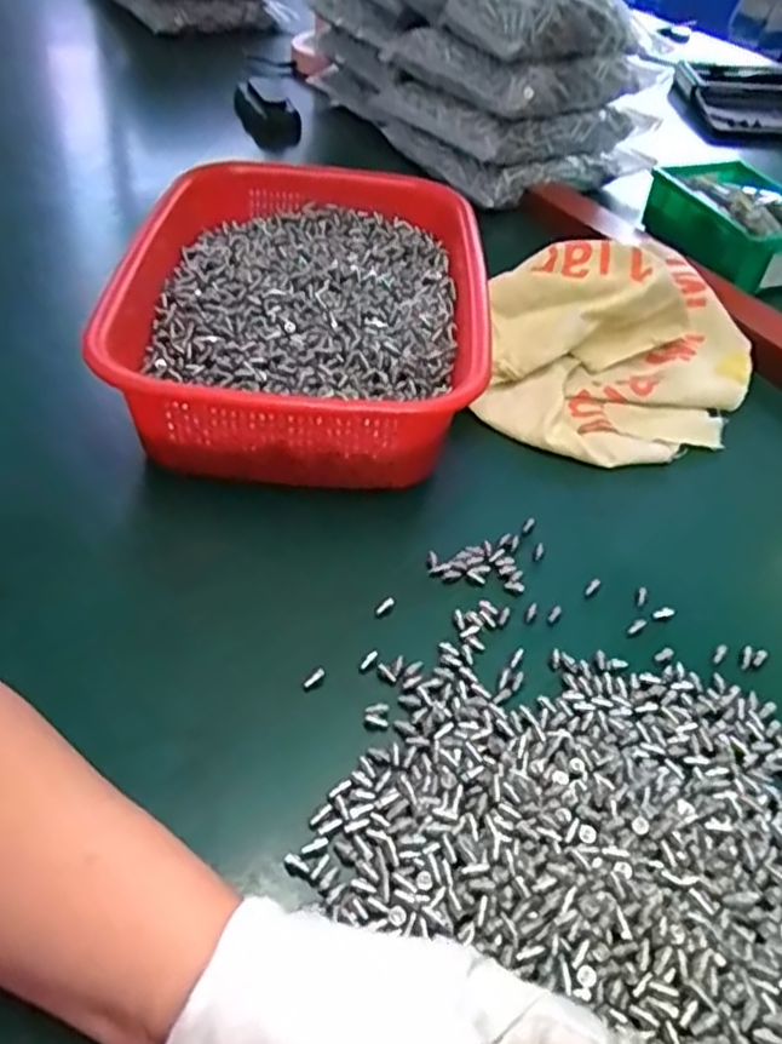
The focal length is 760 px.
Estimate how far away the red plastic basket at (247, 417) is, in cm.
48.9
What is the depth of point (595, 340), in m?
0.467
